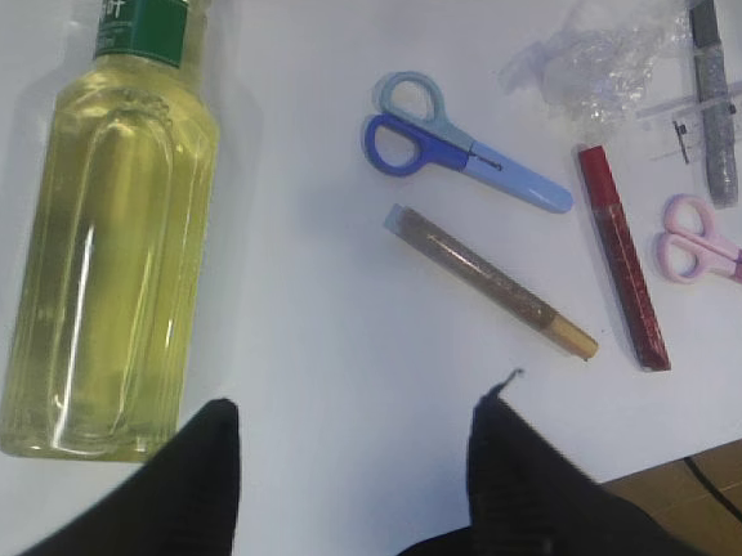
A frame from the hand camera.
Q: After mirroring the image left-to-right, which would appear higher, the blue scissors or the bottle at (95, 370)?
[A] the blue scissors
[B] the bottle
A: A
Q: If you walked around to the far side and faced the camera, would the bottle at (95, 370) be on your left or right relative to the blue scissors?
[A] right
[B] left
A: A
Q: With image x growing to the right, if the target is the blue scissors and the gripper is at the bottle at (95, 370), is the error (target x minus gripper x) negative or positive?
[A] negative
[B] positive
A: B
